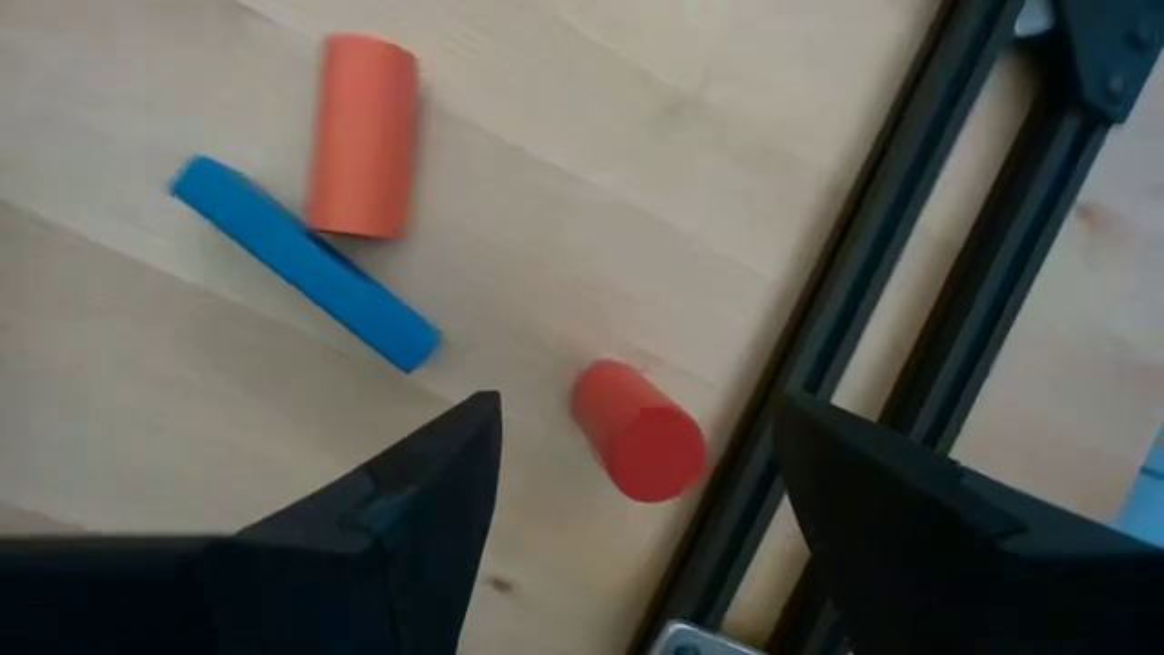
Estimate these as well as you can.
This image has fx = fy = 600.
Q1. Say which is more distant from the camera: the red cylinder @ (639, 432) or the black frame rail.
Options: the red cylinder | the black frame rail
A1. the black frame rail

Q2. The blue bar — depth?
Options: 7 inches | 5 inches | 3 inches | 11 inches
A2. 7 inches

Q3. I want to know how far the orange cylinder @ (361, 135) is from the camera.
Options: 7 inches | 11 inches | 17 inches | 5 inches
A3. 7 inches

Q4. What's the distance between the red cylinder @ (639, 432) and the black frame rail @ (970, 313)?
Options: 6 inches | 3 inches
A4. 6 inches

